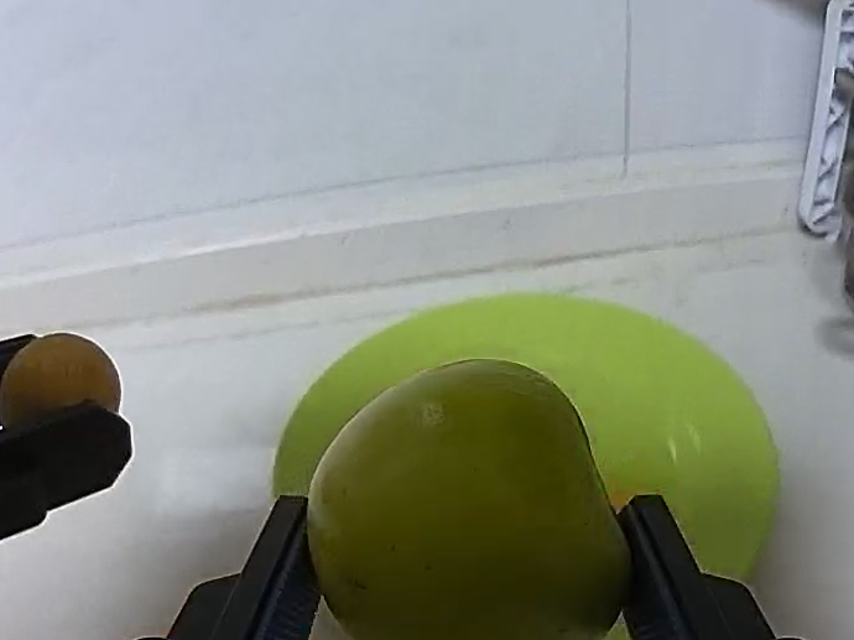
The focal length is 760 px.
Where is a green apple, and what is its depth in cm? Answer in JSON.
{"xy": [461, 525], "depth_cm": 9.0}
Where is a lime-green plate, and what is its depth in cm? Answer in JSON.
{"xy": [675, 425], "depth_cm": 34.2}
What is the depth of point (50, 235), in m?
0.42
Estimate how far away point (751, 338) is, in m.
0.40
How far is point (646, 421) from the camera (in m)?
0.35
